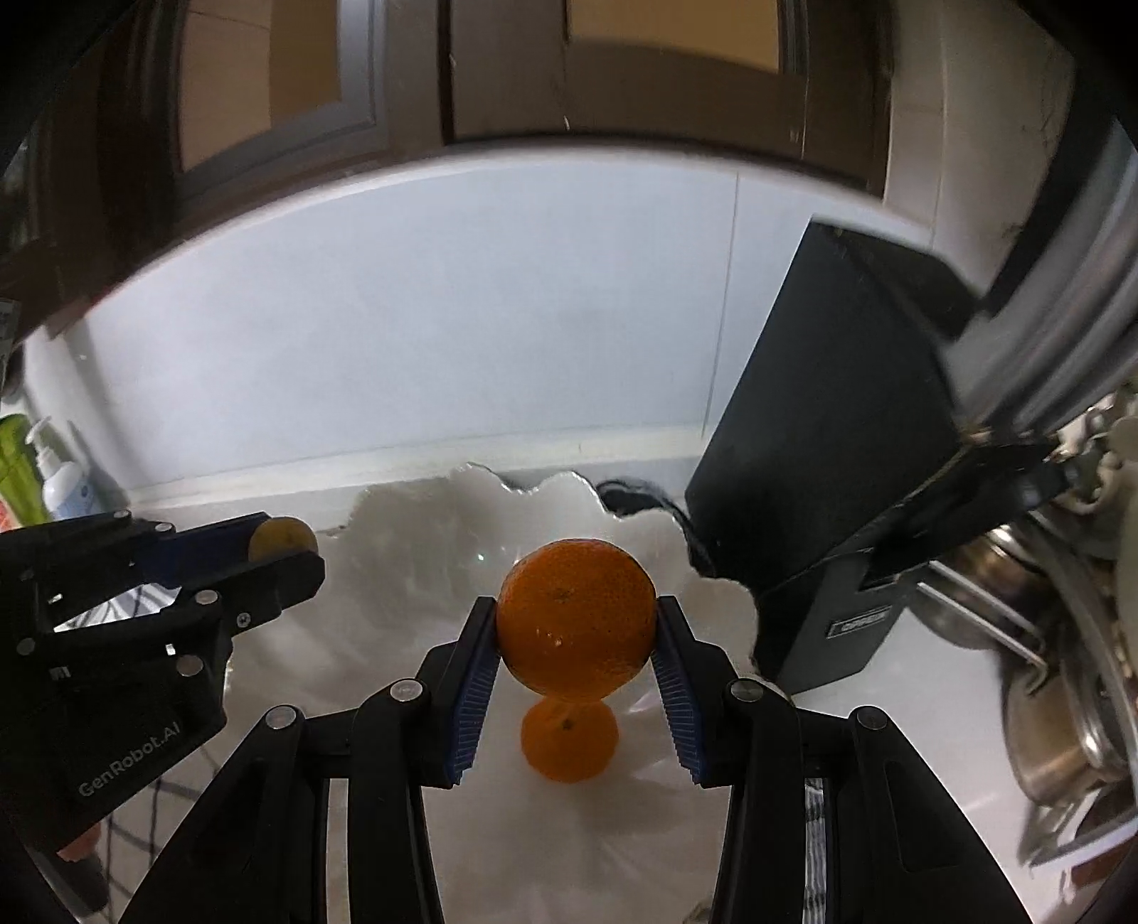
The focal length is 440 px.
<question>Does the small orange located at (567, 738) fail to be nearer the camera than the large orange located at (575, 616)?</question>
<answer>yes</answer>
<question>In a 1x2 grid whose cells are indexed by increasing x, which cell contains the black knife block located at (840, 455), column 0 or column 1?</question>
<answer>column 1</answer>
<question>If the black knife block located at (840, 455) gets towed away from the middle of the image, which side goes first, right or left?</question>
<answer>right</answer>
